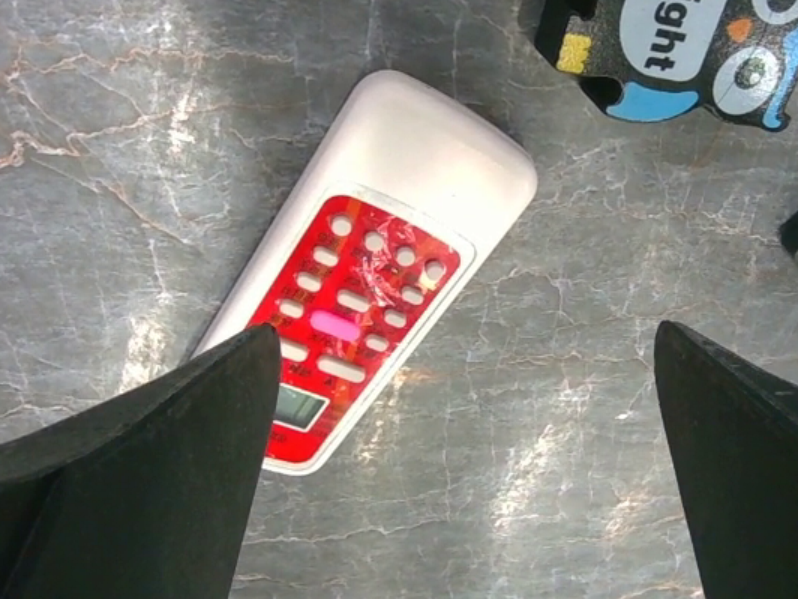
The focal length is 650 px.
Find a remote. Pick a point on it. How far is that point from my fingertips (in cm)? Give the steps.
Where the fingertips would meet: at (465, 340), depth ~ 14.9 cm
Remote: at (413, 192), depth ~ 16.4 cm
Forward = object depth - fingertip depth = 16.4 - 14.9 = 1.5 cm
Right of the fingertips ~ -1.3 cm
Down from the fingertips ~ -3.5 cm
Total distance = sqrt(forward**2 + right**2 + down**2) = sqrt(1.5**2 + (-1.3)**2 + (-3.5)**2) = 4.0 cm
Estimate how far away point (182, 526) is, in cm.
9.8
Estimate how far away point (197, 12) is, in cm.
14.7
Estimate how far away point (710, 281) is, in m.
0.221
